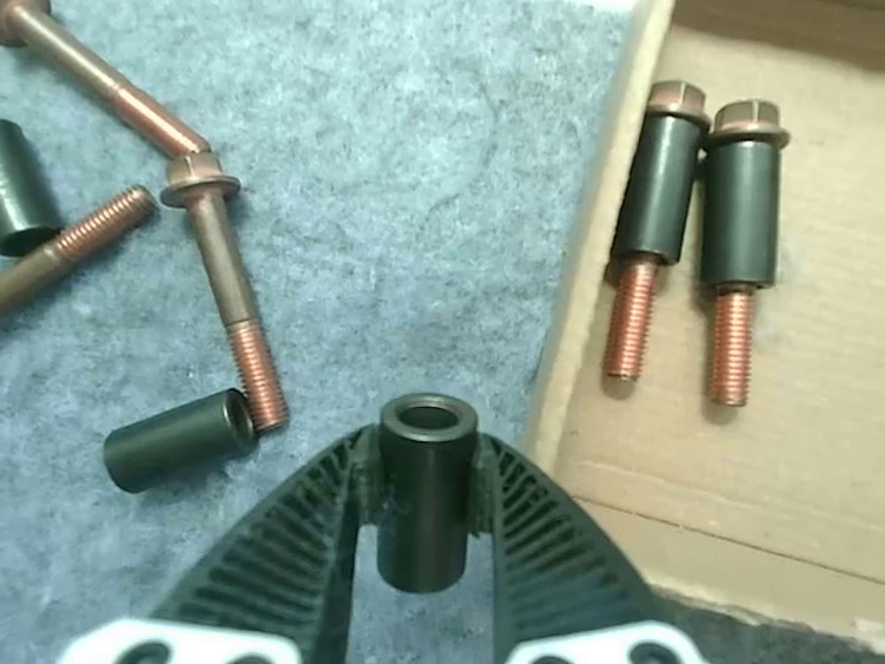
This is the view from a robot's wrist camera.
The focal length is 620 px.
Would a 3 centimetres slot accommodate the sleeve @ (x=425, y=518) widthwise?
Yes
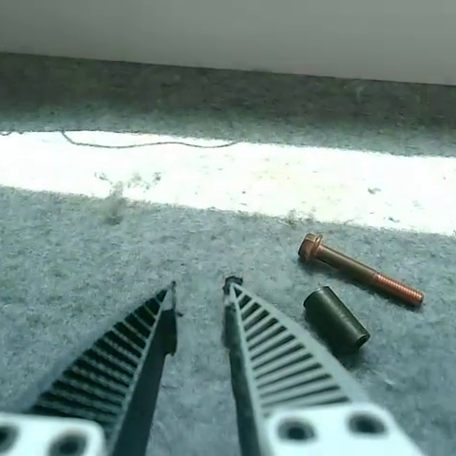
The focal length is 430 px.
Would a 1 centimetre slot accommodate the loose sleeve @ (x=336, y=320) widthwise?
No
